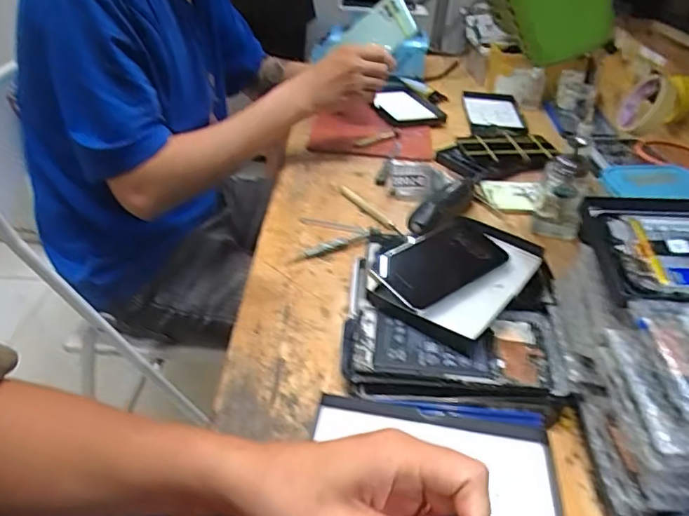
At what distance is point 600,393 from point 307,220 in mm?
369

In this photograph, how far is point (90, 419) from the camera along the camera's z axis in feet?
1.10

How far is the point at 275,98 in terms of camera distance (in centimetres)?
69.4

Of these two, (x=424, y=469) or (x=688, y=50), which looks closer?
(x=424, y=469)

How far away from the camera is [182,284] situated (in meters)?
0.78

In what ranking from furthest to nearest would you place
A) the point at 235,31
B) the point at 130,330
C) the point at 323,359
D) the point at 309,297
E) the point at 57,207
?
the point at 235,31 → the point at 130,330 → the point at 57,207 → the point at 309,297 → the point at 323,359

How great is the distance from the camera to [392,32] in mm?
980

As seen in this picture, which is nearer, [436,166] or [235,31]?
[436,166]

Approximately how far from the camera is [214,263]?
0.79 metres

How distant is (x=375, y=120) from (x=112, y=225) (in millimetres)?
451

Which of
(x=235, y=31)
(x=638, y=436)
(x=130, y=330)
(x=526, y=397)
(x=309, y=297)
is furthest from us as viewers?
(x=235, y=31)

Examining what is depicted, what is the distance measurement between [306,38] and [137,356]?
3.271 feet

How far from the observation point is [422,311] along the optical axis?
45.0cm

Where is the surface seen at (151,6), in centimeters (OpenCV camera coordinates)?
(-23.8, -31.1, 64.2)

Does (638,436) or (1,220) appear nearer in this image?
(638,436)

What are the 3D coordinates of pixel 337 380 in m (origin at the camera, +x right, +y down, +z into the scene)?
(-0.006, 0.104, 0.441)

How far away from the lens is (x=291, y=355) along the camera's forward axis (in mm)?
462

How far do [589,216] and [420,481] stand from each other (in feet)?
0.83

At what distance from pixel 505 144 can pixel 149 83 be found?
50.8cm

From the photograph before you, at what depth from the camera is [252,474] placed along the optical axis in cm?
27.4

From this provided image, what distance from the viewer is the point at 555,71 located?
3.122 ft

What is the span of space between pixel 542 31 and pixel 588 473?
1.111 feet

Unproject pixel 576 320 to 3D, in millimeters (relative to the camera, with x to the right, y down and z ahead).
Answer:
(197, 53, 442)
